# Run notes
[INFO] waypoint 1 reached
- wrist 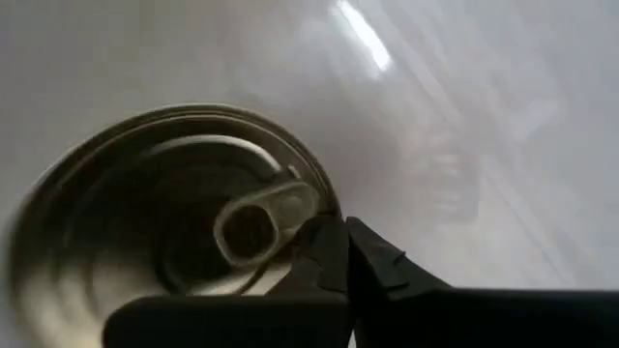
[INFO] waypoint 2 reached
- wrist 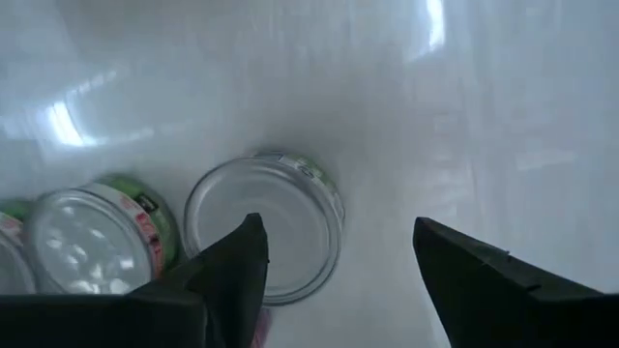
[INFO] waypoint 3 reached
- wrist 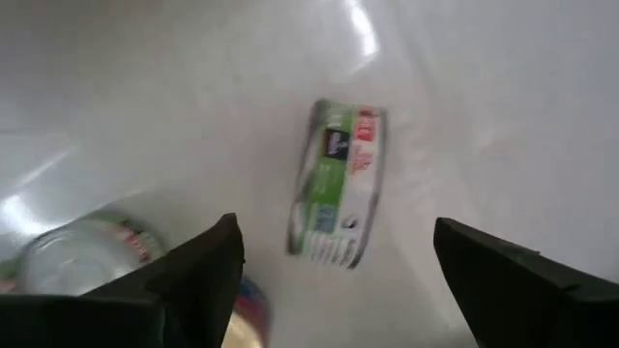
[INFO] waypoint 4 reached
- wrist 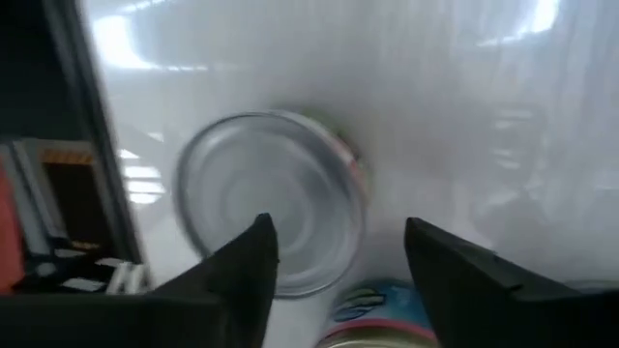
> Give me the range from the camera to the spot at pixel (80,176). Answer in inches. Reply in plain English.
The camera is separated from the spot at pixel (80,176) by 8.1 inches.
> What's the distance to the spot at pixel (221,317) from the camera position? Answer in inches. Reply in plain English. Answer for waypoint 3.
From the look of it, the spot at pixel (221,317) is 3.3 inches from the camera.
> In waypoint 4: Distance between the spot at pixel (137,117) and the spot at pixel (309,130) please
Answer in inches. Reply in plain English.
Taking depth into account, the spot at pixel (137,117) and the spot at pixel (309,130) are 4.8 inches apart.
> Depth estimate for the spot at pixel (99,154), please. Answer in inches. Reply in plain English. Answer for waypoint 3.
From where the picture was taken, the spot at pixel (99,154) is about 8.3 inches away.
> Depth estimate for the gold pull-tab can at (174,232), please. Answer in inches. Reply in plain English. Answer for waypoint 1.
From the lens, the gold pull-tab can at (174,232) is about 4.6 inches away.
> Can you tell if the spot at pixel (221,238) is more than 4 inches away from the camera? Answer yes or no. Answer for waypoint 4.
yes
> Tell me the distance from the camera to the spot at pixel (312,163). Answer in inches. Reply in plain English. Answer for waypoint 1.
The spot at pixel (312,163) lies at roughly 5.0 inches from the camera.
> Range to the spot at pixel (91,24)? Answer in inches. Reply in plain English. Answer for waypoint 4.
The distance between the lens and the spot at pixel (91,24) is 6.5 inches.
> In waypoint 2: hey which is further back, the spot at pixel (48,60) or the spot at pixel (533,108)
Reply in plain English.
Between the spot at pixel (533,108) and the spot at pixel (48,60), the one that lies farther from the camera is the spot at pixel (48,60).
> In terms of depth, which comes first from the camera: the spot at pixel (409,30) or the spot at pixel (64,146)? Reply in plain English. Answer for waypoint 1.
Of the spot at pixel (409,30) and the spot at pixel (64,146), the lower depth value goes to the spot at pixel (409,30).
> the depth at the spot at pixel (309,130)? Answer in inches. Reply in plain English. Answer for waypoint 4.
The spot at pixel (309,130) appears at a camera distance of 4.4 inches.
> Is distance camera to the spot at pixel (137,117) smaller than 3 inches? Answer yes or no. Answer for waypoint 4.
no
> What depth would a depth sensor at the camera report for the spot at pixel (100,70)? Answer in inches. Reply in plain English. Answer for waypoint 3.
The spot at pixel (100,70) has a depth from the camera of 7.9 inches.
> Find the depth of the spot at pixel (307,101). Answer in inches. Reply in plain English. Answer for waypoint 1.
From where the picture was taken, the spot at pixel (307,101) is about 5.0 inches away.
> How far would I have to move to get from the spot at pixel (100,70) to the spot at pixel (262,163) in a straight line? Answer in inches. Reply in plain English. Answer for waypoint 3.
As the crow flies, the spot at pixel (100,70) to the spot at pixel (262,163) is 4.8 inches.
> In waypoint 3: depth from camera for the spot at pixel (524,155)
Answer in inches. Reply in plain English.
The camera depth at the spot at pixel (524,155) is 8.1 inches.
